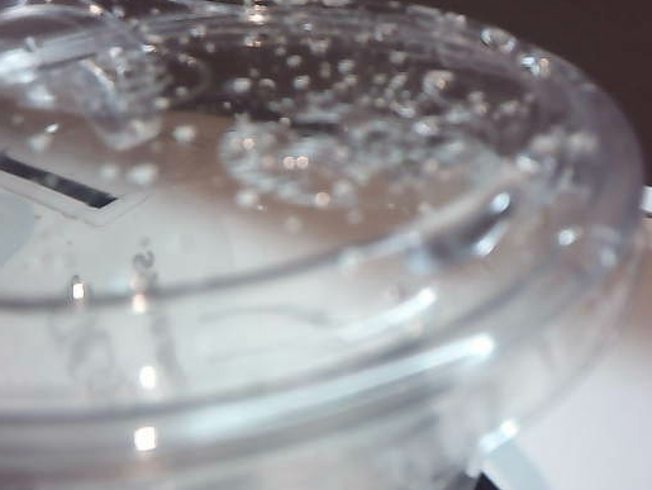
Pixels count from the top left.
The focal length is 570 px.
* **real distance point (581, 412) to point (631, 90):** 16.4 cm
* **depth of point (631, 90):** 28.6 cm
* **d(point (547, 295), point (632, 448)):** 9.2 cm
